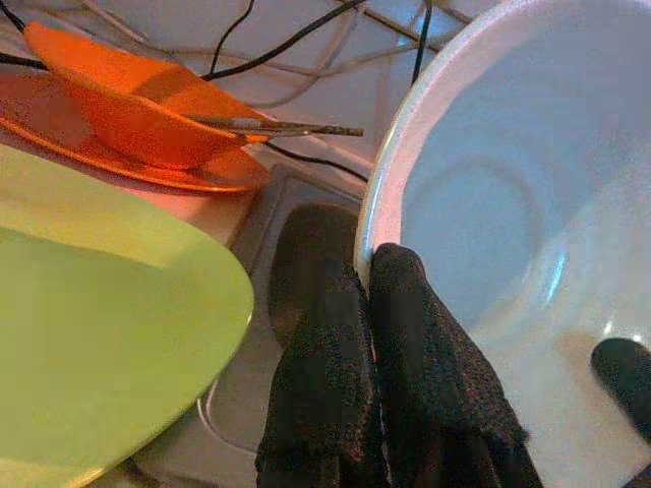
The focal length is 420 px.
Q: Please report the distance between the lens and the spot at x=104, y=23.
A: I'd estimate 47.6 cm.
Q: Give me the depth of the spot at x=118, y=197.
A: The depth is 25.6 cm.
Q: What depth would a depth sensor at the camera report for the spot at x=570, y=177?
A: 15.4 cm or so.
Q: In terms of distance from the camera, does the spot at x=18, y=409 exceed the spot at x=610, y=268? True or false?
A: False.
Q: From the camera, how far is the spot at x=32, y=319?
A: It's about 17.0 cm away.
